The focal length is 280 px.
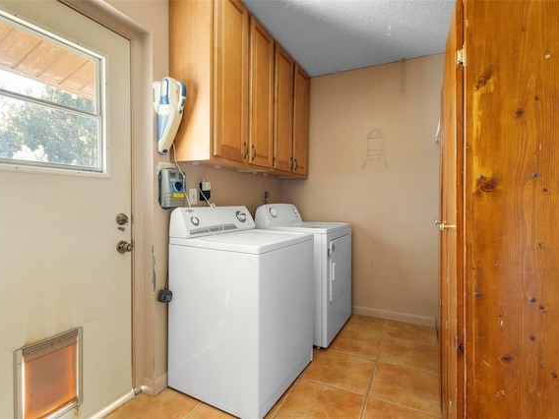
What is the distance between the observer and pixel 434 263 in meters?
2.47

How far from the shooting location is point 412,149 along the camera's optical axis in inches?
99.5

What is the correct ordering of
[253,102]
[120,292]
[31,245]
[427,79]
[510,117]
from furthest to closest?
1. [427,79]
2. [253,102]
3. [120,292]
4. [31,245]
5. [510,117]

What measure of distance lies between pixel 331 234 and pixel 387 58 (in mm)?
1692

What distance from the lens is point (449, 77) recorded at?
107 centimetres

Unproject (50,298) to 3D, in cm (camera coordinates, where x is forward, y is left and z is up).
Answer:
(129, 101, -39)

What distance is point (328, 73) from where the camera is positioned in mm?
2836

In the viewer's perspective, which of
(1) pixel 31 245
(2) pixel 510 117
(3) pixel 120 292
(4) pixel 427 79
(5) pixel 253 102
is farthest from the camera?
(4) pixel 427 79

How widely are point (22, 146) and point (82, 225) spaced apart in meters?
0.40

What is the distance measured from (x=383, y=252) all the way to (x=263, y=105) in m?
1.71

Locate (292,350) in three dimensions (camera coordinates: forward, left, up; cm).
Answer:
(171, -8, -85)

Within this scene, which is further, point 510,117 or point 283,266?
point 283,266

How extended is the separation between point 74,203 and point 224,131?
85 centimetres

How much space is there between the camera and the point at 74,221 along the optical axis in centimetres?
136

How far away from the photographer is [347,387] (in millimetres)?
1690

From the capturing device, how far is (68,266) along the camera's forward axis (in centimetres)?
135

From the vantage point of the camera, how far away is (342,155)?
2.81m

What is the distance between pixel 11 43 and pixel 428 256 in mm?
2943

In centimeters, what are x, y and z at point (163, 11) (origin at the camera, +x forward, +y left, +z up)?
(169, 68, 117)

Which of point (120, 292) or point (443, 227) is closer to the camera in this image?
point (443, 227)

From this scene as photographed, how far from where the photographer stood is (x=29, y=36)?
3.99 ft

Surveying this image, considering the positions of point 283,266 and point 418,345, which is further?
point 418,345

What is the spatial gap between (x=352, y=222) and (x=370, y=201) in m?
0.27
